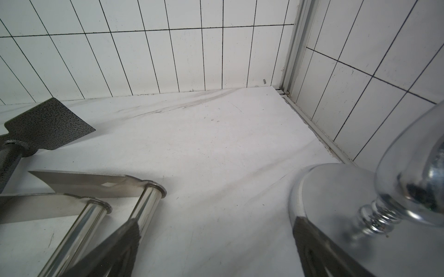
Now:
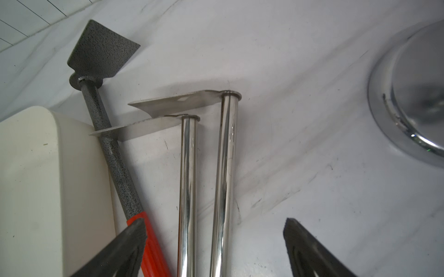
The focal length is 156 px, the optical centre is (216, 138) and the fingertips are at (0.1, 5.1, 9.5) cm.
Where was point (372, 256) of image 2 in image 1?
out of view
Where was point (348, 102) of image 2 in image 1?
[272, 220]
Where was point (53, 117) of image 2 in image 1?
out of view
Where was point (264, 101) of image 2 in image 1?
[192, 203]
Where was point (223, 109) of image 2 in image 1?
[140, 200]
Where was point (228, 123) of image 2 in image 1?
[139, 216]
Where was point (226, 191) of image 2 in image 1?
out of view
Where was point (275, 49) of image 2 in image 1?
[213, 159]
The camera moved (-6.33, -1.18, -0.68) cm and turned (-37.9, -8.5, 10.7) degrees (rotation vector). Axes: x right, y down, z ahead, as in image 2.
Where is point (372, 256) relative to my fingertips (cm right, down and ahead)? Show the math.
In image 1: out of view, so can't triangulate
Depth by eye ~ 15.9 cm
Right of the camera ~ 16.1 cm
Down from the camera ~ 11.3 cm
Offset = (right, down, depth) - fingertips = (16.1, 11.3, 15.9) - (0.1, 5.1, 9.5) = (16.0, 6.2, 6.4) cm
If I closed now, would that point be between the fingertips? no
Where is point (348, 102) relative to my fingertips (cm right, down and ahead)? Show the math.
In image 1: (272, 220)
Lens distortion: small
With the camera's turn undone = (272, 220) rotated by (37.9, 8.5, -10.7) degrees = (299, 98)
Disparity in x = 299 - 348 = -49 px
Pixels from centre = 299 - 216 = 83 px
Depth = (focal length * move right - pixels from centre * move ahead) / disparity = (156 * (-6.33) - 83 * (-0.68)) / (-49) = (-987.48 - (-56.44)) / (-49) = -931.04 / (-49) = 19.0 cm
Right of the camera ~ 16.2 cm
Down from the camera ~ -4.1 cm
Offset = (right, down, depth) - fingertips = (16.2, -4.1, 19.0) - (0.1, 5.1, 9.5) = (16.1, -9.2, 9.5) cm
If I closed now, would that point be between the fingertips? no
